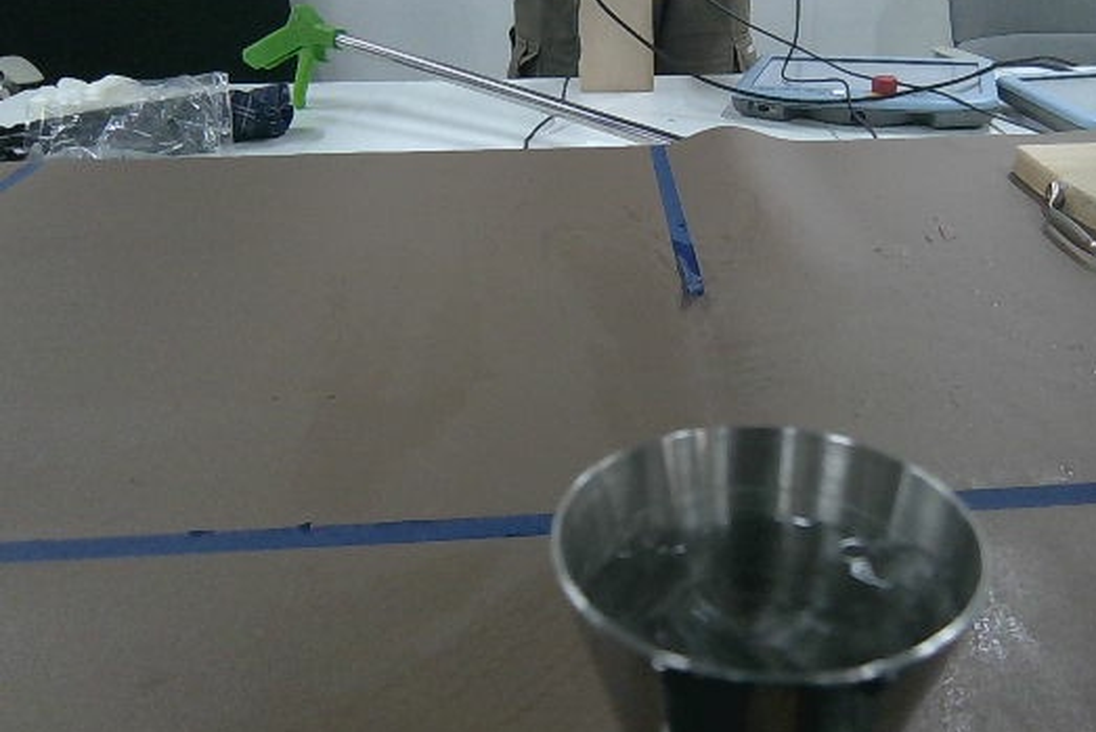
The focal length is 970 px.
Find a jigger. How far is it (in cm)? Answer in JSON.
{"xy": [776, 588], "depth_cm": 20.3}
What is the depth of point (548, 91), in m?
1.25
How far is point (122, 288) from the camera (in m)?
0.45
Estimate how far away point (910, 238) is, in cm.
50.5
